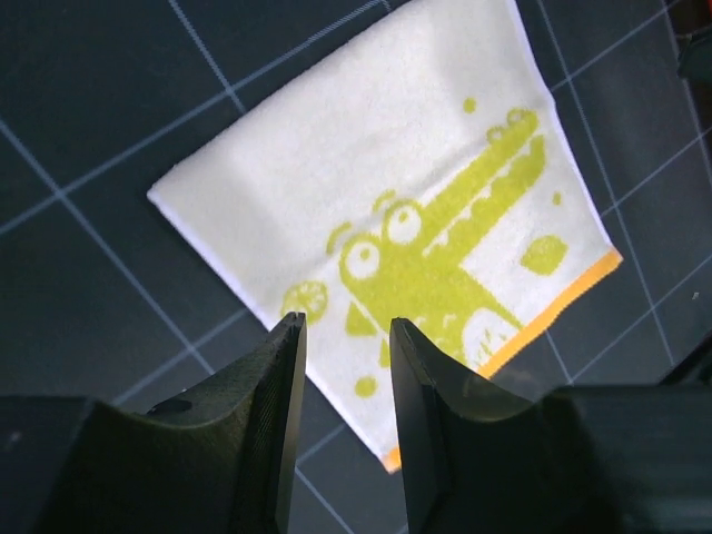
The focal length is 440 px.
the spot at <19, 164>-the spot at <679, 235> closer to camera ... The spot at <19, 164>.
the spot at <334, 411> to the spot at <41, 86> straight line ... 24.8 centimeters.
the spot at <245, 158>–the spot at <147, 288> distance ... 9.2 centimeters.
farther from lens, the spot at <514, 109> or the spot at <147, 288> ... The spot at <514, 109>.
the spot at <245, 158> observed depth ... 24.4 centimeters.
